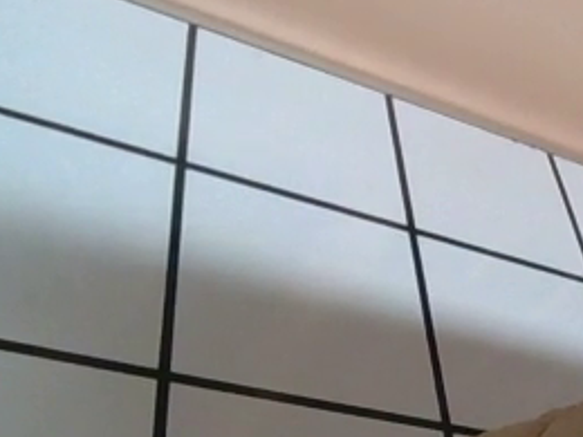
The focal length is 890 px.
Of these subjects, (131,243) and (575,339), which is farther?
(575,339)

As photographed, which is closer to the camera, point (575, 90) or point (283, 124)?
point (283, 124)

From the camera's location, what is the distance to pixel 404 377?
31.5cm

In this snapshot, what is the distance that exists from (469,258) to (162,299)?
0.144 meters

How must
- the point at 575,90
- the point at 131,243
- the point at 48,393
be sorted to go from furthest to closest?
the point at 575,90 → the point at 131,243 → the point at 48,393

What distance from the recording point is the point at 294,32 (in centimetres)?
46.5

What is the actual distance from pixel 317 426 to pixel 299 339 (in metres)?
0.035

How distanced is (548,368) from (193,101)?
0.182 metres

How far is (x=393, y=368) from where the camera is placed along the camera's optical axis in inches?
12.43

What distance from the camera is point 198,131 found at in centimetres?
36.9

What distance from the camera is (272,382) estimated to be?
292mm

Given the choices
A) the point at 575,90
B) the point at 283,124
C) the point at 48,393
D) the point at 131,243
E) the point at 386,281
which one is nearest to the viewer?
the point at 48,393

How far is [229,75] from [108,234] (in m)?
0.121

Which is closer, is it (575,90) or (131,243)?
(131,243)

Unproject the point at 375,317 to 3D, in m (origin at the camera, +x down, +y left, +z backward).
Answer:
(0.037, -0.032, -0.331)

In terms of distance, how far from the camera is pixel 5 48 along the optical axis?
1.176ft

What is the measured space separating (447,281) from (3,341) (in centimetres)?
17.5

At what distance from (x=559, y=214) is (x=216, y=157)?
0.597ft

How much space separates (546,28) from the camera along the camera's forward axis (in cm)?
47.0

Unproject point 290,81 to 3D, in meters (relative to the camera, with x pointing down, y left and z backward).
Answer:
(-0.063, -0.001, -0.422)

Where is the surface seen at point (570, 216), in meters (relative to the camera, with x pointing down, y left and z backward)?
(-0.002, -0.143, -0.439)

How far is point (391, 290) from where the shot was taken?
346 millimetres

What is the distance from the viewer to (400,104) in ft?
1.470
